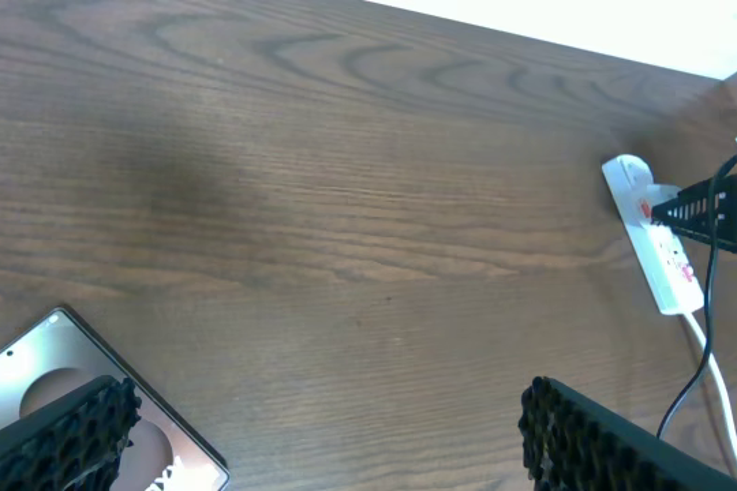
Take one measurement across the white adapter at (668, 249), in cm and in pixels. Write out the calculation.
True size ≈ 20.2 cm
Endpoints: (630, 155), (693, 309)
Size in pixels = √((693 − 630)² + (309 − 155)²) = 166 px
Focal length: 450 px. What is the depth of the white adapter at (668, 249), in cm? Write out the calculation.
Depth = focal length × true size ÷ size in pixels = 450 × 20.2 ÷ 166 = 54.8 cm
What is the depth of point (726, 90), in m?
0.820
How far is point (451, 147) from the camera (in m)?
0.496
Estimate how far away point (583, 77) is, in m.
0.655
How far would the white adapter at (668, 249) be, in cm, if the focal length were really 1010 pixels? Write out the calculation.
Depth = focal length × true size ÷ size in pixels = 1010 × 20.2 ÷ 166 = 122.9 cm
